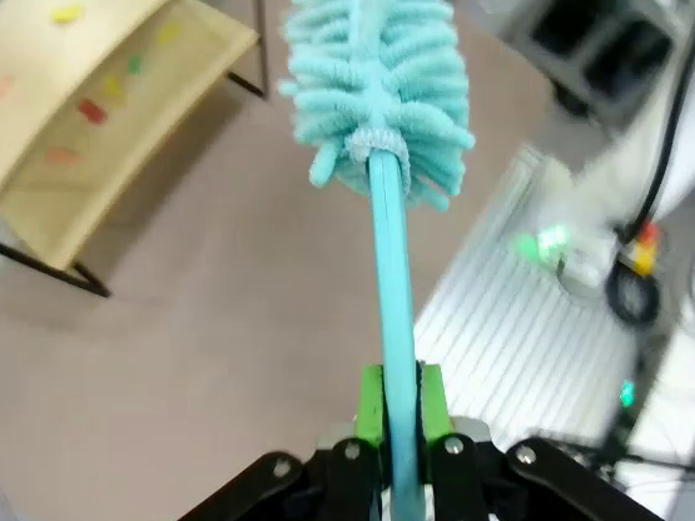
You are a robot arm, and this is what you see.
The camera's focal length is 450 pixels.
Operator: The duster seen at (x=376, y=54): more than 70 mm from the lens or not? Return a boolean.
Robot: True
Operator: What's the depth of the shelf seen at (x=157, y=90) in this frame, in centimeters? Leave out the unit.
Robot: 51.9
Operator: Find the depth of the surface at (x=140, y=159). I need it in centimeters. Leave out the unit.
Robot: 49.8
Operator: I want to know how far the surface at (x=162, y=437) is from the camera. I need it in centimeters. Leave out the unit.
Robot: 58.0
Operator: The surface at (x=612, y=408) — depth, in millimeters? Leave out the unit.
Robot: 821
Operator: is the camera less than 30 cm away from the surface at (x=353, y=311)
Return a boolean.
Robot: False
